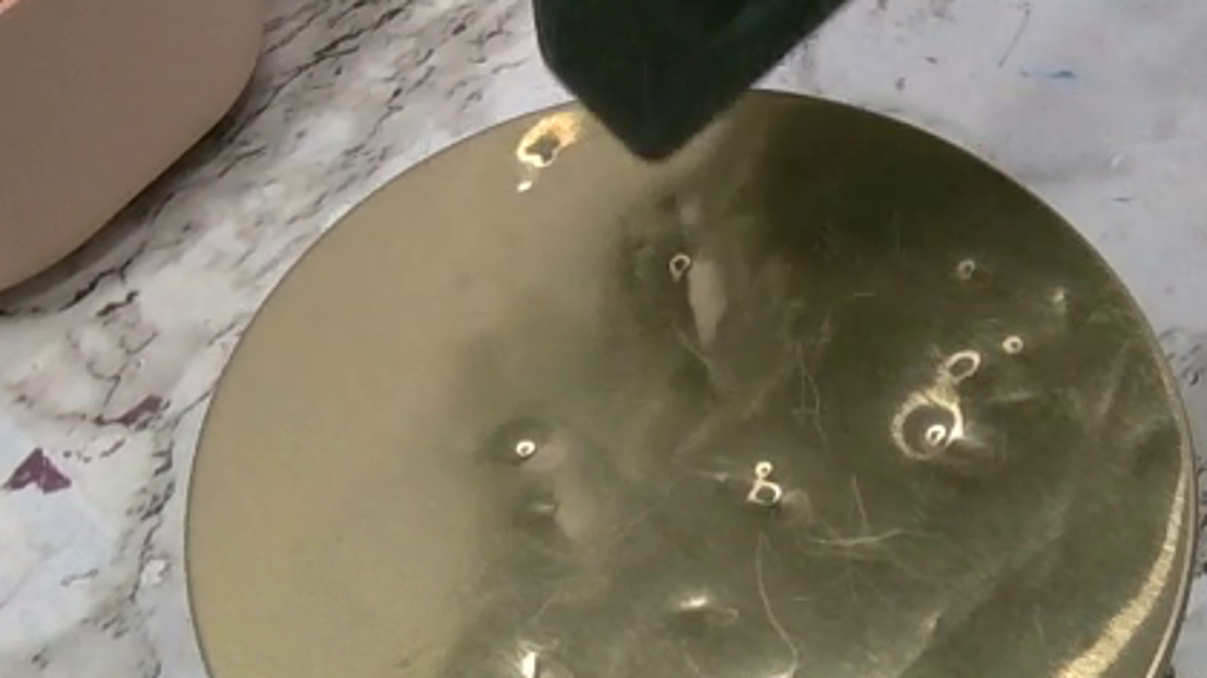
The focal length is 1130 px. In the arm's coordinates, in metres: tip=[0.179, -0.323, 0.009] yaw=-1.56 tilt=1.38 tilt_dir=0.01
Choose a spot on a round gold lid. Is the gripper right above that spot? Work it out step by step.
Round gold lid: at (694, 535)
Going straight down, the gripper lands at: (720, 636)
Gap right in the picture ≈ 0.000 m
Gap up in the picture ≈ -0.016 m (measured parallel to the ground, though from here the point appears above the landing spot)
Picture right, in the arm's axes = (cos(yaw), sin(yaw)) = (cos(-1.56), sin(-1.56)) = (0.011, -1.000)
Picture up, in the arm's axes = (-sin(yaw), cos(yaw)) = (1.000, 0.011)
Move = gap right · picture right + gap up · picture up = 0.000 · (0.011, -1.000) + (-0.016) · (1.000, 0.011) = (-0.016, 0.000) m
Goal = tip + move = (0.179, -0.323) + (-0.016, 0.000) = (0.163, -0.323) m
Distance to move = √((-0.016)² + 0.000²) = 0.016 m
Lined up (within 0.02 m)? 0.016 < 0.02, so yes
